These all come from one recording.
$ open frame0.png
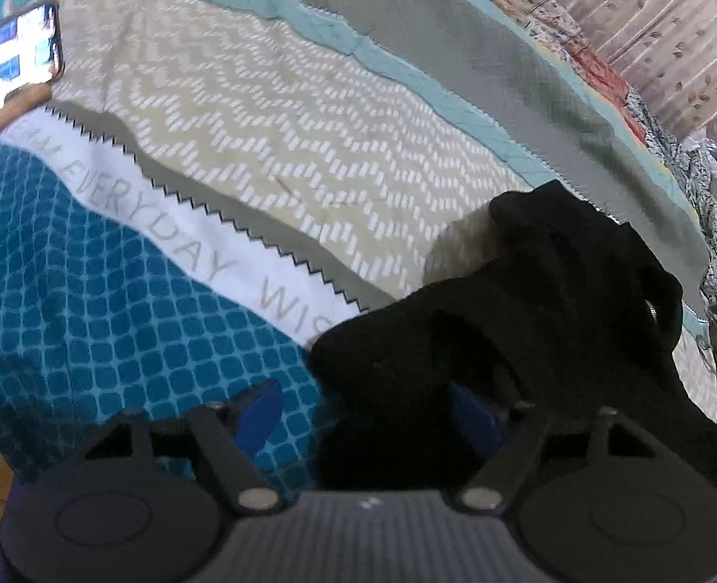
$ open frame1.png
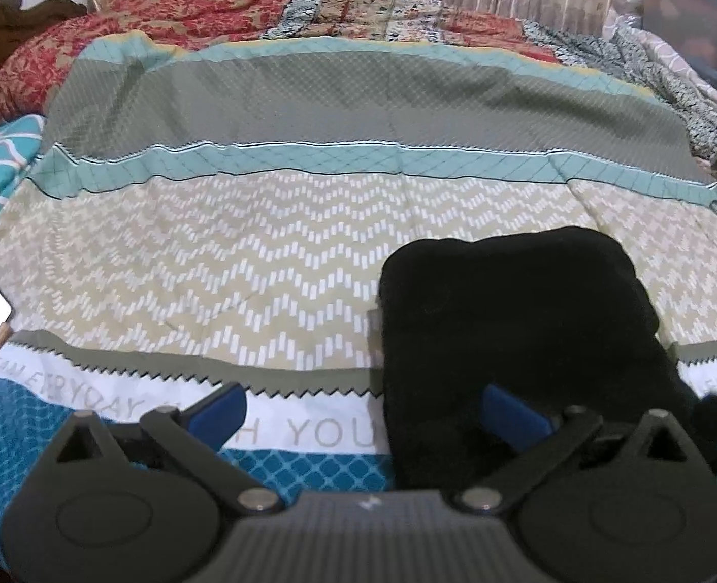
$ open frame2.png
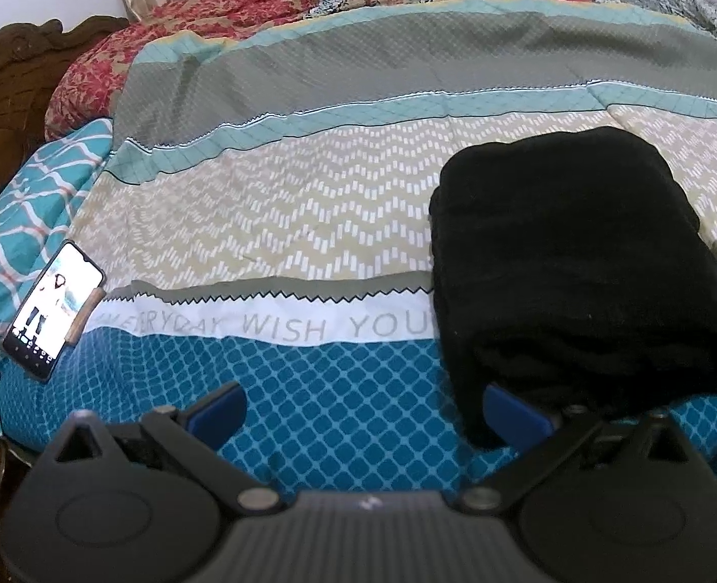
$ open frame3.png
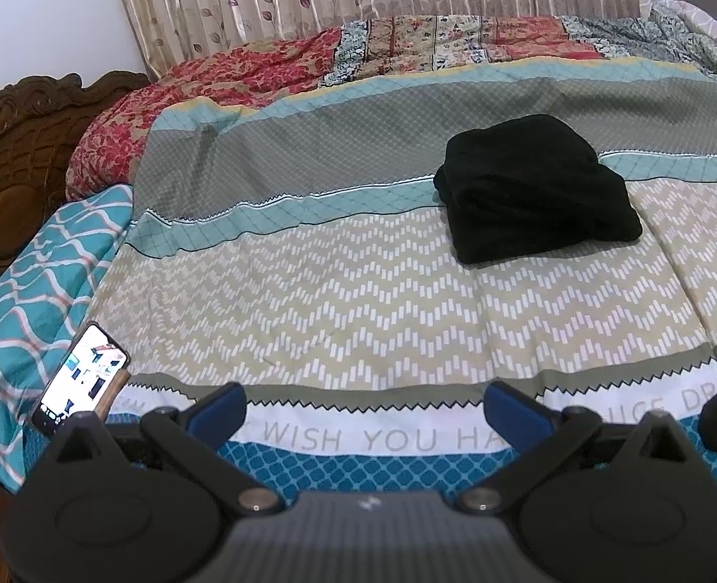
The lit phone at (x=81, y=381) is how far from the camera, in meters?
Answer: Approximately 0.364m.
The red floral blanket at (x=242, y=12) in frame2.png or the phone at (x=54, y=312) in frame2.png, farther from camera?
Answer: Probably the red floral blanket.
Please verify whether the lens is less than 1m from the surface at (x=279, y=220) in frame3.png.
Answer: Yes.
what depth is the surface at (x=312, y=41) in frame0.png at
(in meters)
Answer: About 0.349m from the camera.
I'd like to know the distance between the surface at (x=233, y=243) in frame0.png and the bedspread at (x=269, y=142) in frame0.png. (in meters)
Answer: They're about 0.089m apart.
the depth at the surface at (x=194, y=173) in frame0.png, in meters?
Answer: 0.204m.
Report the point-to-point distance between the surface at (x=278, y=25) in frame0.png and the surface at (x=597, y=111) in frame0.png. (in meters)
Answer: I'd say 0.572m.
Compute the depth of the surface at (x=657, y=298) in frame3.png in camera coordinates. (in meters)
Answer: Estimated at 0.271m.
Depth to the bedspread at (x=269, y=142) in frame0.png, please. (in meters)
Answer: Roughly 0.240m.
